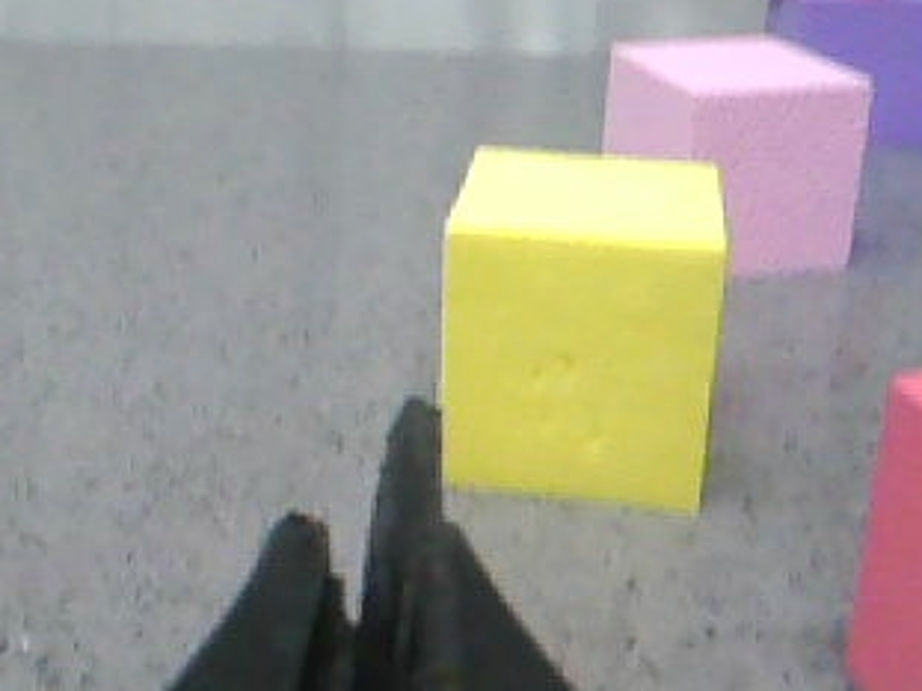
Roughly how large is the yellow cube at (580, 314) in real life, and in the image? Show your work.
True size ≈ 8.4 cm
Edge pixels: (565, 494), (594, 154)
Size in pixels = sqrt((594 - 565)^2 + (494 - 154)^2) = 341 px
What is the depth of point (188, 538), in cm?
31.2
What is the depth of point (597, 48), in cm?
75.9
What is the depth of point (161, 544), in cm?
31.0
